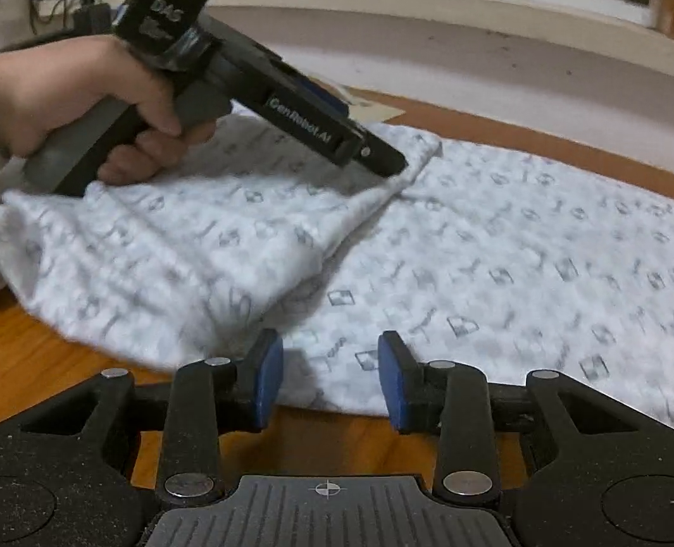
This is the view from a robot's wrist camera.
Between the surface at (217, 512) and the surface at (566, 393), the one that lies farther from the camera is the surface at (566, 393).
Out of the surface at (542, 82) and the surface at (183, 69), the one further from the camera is the surface at (542, 82).
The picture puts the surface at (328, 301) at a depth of 0.198 meters.
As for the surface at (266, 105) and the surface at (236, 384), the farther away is the surface at (266, 105).
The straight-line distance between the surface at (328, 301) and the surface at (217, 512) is 0.145 meters.
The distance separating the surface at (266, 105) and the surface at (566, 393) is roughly 0.192 meters.
